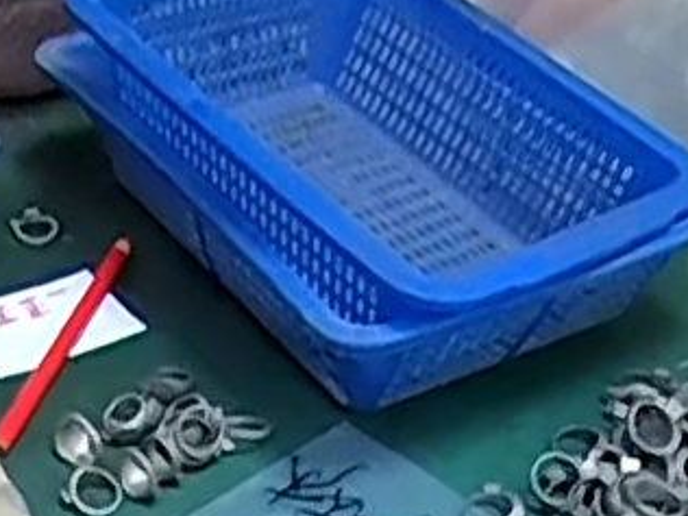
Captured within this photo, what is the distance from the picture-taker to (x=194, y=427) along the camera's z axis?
0.56 meters

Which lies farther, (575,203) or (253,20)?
(253,20)

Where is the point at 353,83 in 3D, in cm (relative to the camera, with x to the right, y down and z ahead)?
(0.5, -9.7, 76.3)

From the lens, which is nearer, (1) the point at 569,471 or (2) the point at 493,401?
(1) the point at 569,471

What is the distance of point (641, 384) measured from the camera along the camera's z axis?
604 mm

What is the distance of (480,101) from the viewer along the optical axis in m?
0.72

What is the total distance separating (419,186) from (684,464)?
0.779 ft

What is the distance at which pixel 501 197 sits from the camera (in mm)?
705

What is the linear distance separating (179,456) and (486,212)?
238 millimetres

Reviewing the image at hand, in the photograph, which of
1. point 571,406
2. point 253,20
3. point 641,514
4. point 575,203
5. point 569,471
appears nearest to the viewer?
point 641,514

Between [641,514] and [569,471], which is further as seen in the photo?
[569,471]

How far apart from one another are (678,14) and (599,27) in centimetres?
5.4

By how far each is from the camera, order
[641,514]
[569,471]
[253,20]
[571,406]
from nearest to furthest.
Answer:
[641,514] → [569,471] → [571,406] → [253,20]

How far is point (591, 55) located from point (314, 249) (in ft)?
1.24

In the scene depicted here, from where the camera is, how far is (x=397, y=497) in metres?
0.54

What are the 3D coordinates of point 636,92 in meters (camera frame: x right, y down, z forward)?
(0.178, -0.100, 0.832)

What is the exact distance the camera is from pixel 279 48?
0.76m

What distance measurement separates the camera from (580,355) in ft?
2.13

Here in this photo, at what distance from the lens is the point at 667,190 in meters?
0.62

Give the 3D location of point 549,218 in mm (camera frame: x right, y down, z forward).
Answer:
(104, -20, 692)

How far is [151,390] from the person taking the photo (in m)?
0.58

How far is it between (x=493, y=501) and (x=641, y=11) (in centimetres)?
40.3

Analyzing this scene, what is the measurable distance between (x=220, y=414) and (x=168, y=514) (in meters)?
0.06
